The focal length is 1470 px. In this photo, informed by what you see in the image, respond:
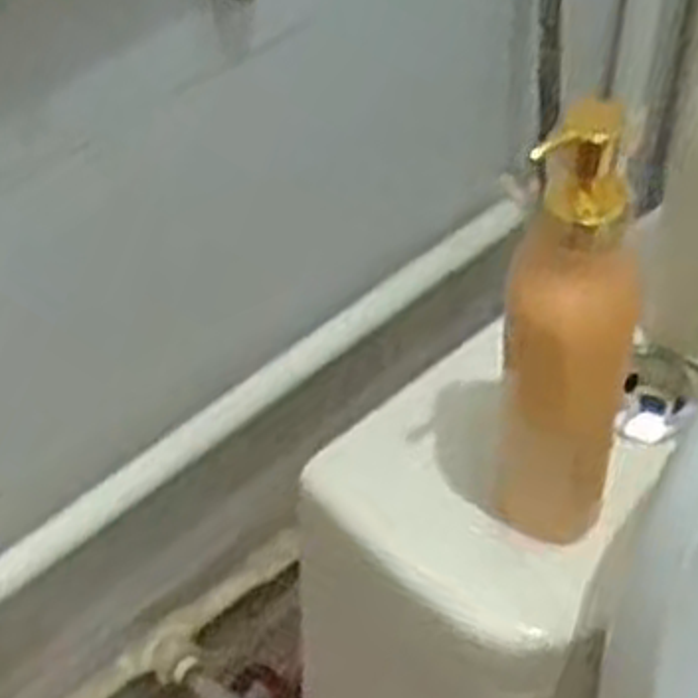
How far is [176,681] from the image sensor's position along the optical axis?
42.93 inches

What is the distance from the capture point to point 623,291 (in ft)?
2.164

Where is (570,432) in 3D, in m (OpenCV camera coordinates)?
(0.108, 0.040, 0.727)

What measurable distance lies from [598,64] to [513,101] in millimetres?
217

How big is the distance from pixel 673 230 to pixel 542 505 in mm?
164

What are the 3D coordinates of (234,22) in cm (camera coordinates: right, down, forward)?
(-6.7, -19.0, 84.8)

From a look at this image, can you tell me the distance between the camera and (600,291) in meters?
0.651

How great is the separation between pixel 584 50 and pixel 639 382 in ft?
1.605

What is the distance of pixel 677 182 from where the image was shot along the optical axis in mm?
773

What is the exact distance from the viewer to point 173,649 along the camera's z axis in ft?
3.622

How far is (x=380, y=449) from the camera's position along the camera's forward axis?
0.816 metres

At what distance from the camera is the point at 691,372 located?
853mm

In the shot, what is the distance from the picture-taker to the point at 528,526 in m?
0.773

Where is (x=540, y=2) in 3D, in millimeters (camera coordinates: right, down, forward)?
(137, -249, 1060)

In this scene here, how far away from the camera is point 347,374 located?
1.050 metres
